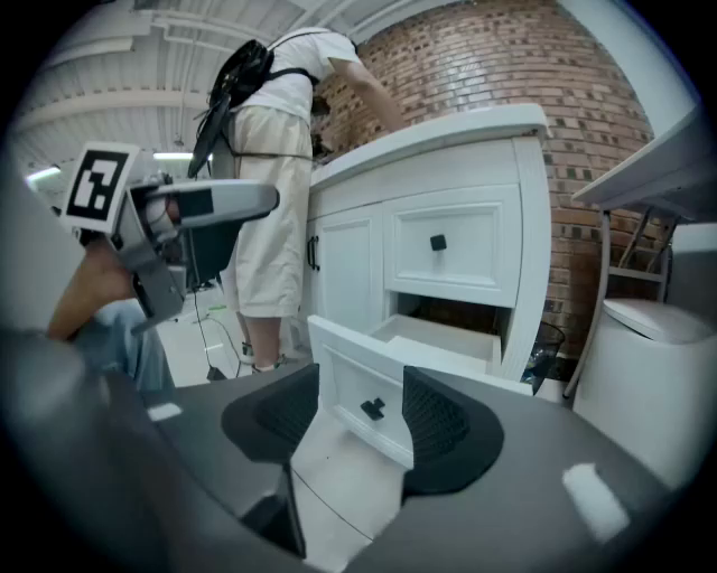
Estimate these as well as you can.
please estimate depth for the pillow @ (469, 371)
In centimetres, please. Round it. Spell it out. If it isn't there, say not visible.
not visible
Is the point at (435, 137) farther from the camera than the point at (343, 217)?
No.
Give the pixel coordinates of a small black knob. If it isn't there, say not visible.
(372, 409)
